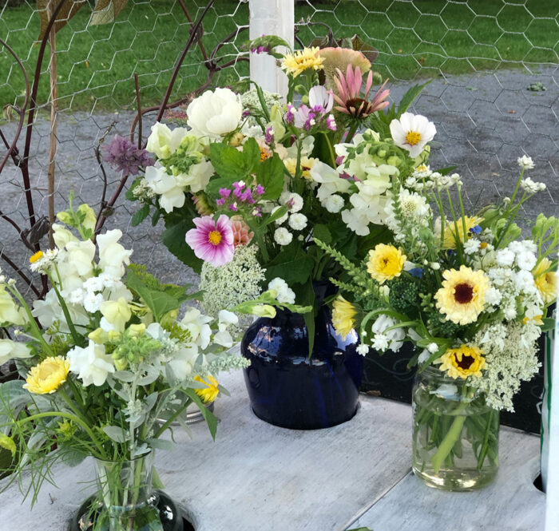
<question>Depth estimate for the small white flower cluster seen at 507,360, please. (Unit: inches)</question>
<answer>44 in</answer>
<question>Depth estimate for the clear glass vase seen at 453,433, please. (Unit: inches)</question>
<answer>47 in</answer>
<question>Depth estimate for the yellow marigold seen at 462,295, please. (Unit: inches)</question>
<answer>43 in</answer>
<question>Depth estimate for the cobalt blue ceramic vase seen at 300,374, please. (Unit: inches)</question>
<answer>51 in</answer>
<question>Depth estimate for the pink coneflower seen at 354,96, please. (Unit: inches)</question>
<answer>47 in</answer>
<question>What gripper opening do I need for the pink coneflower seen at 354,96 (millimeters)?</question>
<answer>57 mm</answer>
